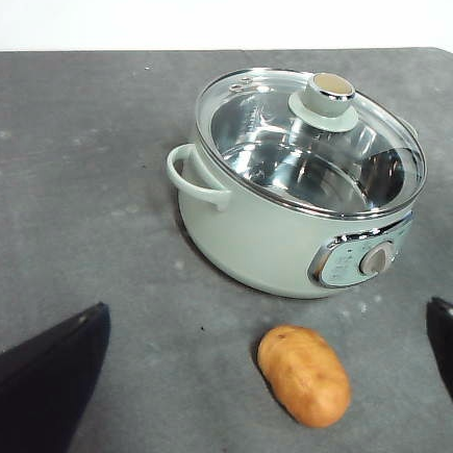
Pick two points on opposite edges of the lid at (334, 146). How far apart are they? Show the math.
True size ≈ 23.7 cm
Edge pixels: (197, 129), (423, 157)
Apparent size = √((423 − 197)² + (157 − 129)²) = 228 px
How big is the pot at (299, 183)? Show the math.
True size ≈ 21.7 cm
Edge pixels: (195, 130), (403, 238)
Apparent size = √((403 − 195)² + (238 − 130)²) = 234 px
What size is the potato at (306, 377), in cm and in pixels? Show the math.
True size ≈ 9.1 cm
Edge pixels: (278, 326), (332, 423)
Apparent size = √((332 − 278)² + (423 − 326)²) = 111 px
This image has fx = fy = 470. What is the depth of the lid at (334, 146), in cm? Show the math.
Distance = focal length × true size / apparent size = 470 × 23.7 / 228 = 48.9 cm
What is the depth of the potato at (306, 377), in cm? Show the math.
Distance = focal length × true size / apparent size = 470 × 9.1 / 111 = 38.5 cm
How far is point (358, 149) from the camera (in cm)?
55.8
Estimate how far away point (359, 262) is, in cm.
42.8
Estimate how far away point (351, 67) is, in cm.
94.0
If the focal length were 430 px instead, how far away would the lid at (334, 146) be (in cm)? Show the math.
Distance = focal length × true size / apparent size = 430 × 23.7 / 228 = 44.7 cm
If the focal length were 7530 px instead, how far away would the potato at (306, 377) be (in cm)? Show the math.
Distance = focal length × true size / apparent size = 7530 × 9.1 / 111 = 617.3 cm
